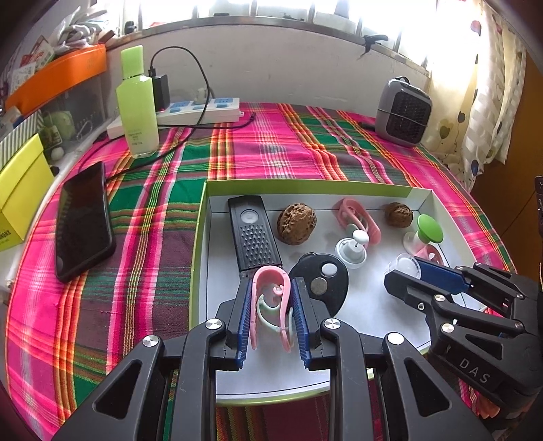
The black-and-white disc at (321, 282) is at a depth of 11.9 cm.
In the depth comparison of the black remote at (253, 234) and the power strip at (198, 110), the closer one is the black remote.
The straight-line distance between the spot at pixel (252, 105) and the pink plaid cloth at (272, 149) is 20.7 cm.
